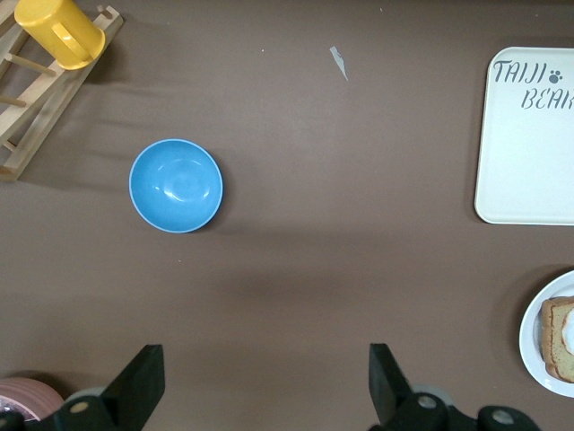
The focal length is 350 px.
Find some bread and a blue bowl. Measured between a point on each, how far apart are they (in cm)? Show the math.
Bread: pixel (557, 340), depth ≈ 53.8 cm
Blue bowl: pixel (176, 183), depth ≈ 53.5 cm
Gap across the image ≈ 64.1 cm
Depth gap = 53.8 - 53.5 = 0.3 cm
Total distance = sqrt(gap across the image^2 + depth gap^2) = sqrt(64.1^2 + 0.3^2) = 64.1 cm
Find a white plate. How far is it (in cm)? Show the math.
Location: (525, 181)
Edges: (524, 48), (524, 224)
Apparent size = 224 - 48 = 176 px
Physical size ≈ 26.7 cm
Depth = focal length * physical size / apparent size = 350 * 26.7 / 176 = 53.1 cm
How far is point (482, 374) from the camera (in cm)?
59.0
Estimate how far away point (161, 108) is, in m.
0.53
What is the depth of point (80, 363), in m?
0.59
